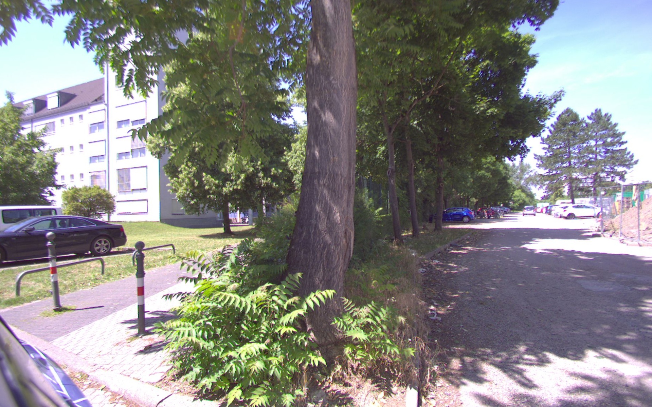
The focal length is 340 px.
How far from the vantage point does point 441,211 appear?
16.1 meters

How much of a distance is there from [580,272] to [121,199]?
36.3m

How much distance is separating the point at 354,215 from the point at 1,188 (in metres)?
25.8

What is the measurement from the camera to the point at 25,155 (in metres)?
22.4

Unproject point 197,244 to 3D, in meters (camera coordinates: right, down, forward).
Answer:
(-5.17, 1.72, 14.19)

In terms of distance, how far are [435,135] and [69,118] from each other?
40.8 metres

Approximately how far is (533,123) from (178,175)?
54.9ft

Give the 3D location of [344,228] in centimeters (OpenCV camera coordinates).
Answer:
(19, 21, 279)

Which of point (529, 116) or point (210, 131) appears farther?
point (529, 116)

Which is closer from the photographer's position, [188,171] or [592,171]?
[188,171]

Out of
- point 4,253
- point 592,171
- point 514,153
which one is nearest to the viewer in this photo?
point 4,253

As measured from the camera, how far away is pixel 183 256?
1027 centimetres

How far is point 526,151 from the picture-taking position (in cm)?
1649

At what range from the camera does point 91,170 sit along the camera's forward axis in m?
35.1

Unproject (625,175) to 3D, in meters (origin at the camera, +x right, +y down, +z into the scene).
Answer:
(47.16, -3.99, 52.58)

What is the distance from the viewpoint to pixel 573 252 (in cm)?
982

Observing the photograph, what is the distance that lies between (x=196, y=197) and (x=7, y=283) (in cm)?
1153

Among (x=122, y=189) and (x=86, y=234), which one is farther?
(x=122, y=189)

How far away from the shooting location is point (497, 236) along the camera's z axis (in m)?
15.5

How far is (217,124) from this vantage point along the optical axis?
3.65m

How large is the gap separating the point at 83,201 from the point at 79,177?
34.3 feet

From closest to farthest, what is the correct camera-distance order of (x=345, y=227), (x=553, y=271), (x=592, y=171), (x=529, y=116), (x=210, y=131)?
(x=345, y=227)
(x=210, y=131)
(x=553, y=271)
(x=529, y=116)
(x=592, y=171)

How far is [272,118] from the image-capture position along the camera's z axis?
393cm
